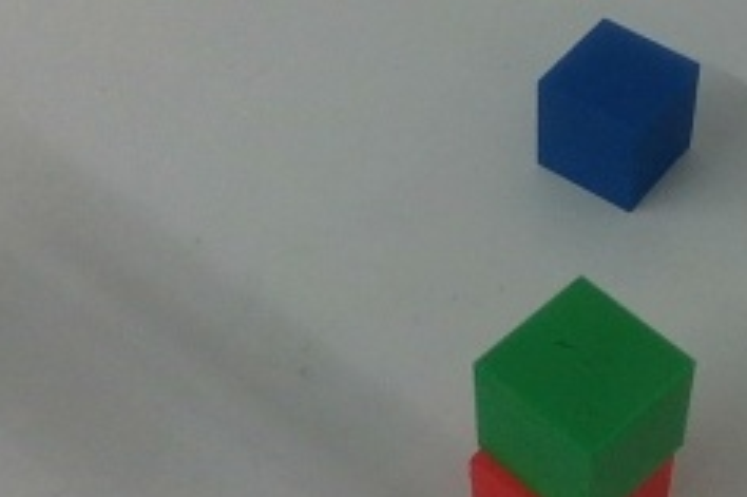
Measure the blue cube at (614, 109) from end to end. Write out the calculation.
True size ≈ 6.4 cm
Opposite edges: (579, 182), (648, 43)
Size in the image = √((648 − 579)² + (182 − 43)²) = 155 px
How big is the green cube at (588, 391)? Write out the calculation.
True size ≈ 6.4 cm
Opposite edges: (516, 474), (646, 326)
Size in the image = √((646 − 516)² + (474 − 326)²) = 197 px
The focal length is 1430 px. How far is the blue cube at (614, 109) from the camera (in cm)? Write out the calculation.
Distance from the camera = focal length × true size / size in the image = 1430 × 6.4 / 155 = 59.0 cm
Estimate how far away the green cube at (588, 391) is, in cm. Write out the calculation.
Distance from the camera = focal length × true size / size in the image = 1430 × 6.4 / 197 = 46.5 cm
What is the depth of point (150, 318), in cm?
57.0
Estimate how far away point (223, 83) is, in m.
0.645
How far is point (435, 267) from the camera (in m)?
0.587
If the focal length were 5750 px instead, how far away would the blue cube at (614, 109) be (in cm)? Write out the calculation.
Distance from the camera = focal length × true size / size in the image = 5750 × 6.4 / 155 = 237.4 cm
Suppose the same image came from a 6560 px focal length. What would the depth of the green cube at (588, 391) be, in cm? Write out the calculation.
Distance from the camera = focal length × true size / size in the image = 6560 × 6.4 / 197 = 213.1 cm
